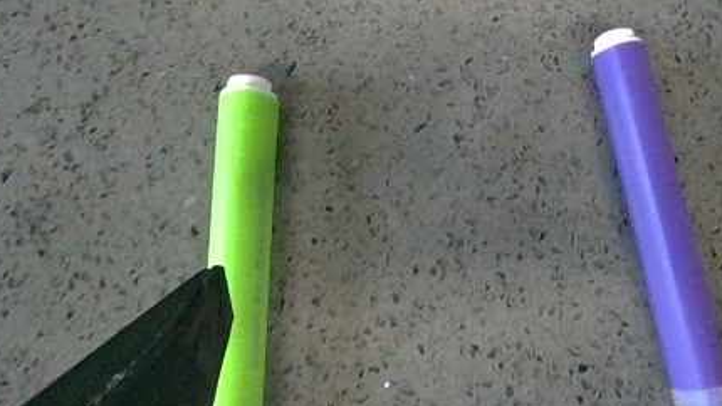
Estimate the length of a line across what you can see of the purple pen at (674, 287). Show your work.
Actual size ≈ 1.4 cm
Opposite edges: (648, 294), (703, 280)
Size in the image = sqrt((703 - 648)^2 + (294 - 280)^2) = 57 px
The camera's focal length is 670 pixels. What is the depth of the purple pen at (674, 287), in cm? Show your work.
Depth = focal length * actual size / size in the image = 670 * 1.4 / 57 = 16.5 cm
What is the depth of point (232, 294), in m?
0.157
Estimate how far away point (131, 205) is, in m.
0.171
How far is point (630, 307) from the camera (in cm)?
17.3
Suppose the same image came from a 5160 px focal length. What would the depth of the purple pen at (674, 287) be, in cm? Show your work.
Depth = focal length * actual size / size in the image = 5160 * 1.4 / 57 = 126.7 cm
